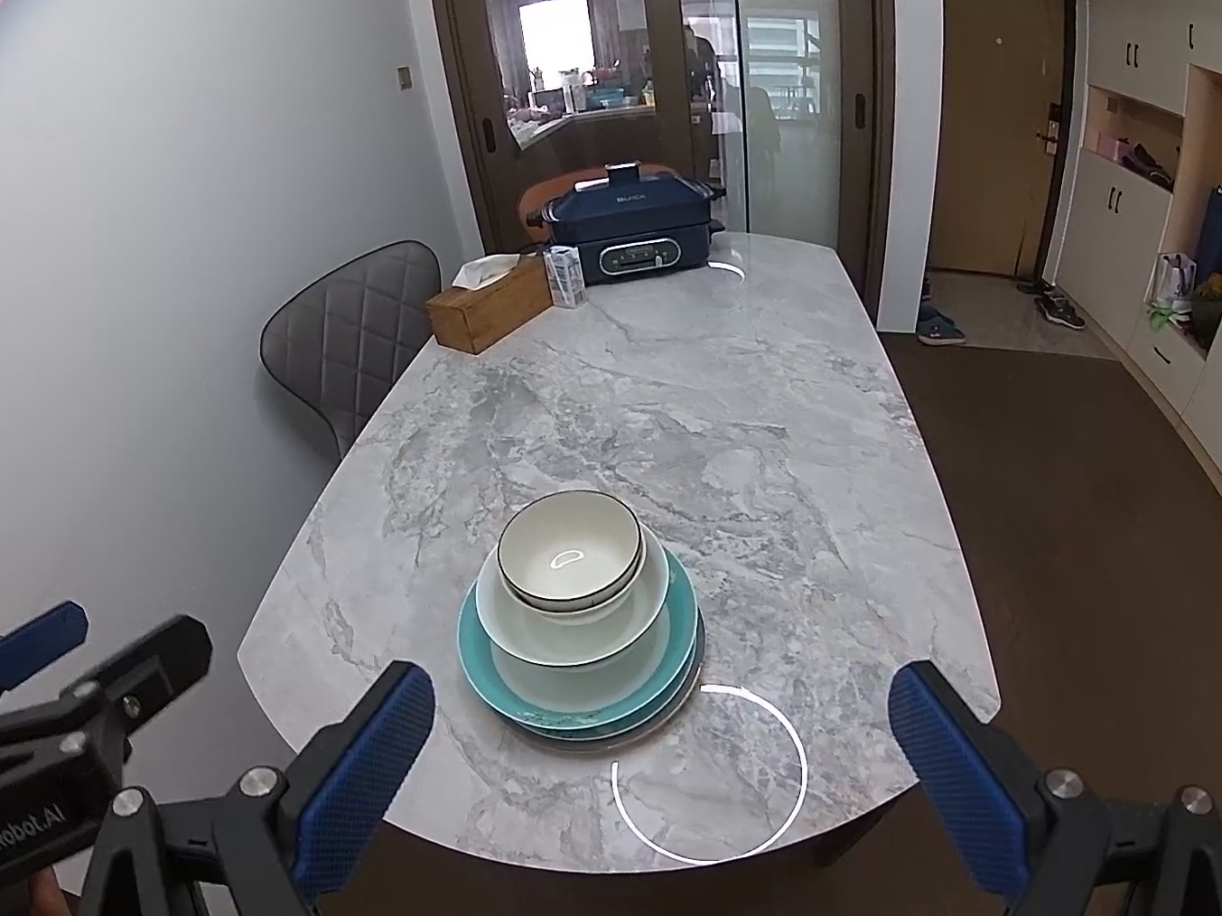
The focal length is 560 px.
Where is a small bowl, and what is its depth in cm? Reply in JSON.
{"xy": [569, 555], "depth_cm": 43.2}
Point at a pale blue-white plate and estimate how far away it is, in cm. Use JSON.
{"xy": [474, 648], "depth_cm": 44.4}
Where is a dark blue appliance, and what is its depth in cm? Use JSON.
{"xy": [629, 224], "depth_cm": 92.3}
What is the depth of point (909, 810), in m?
0.971
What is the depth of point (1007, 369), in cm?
199.1
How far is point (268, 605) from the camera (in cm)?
53.9
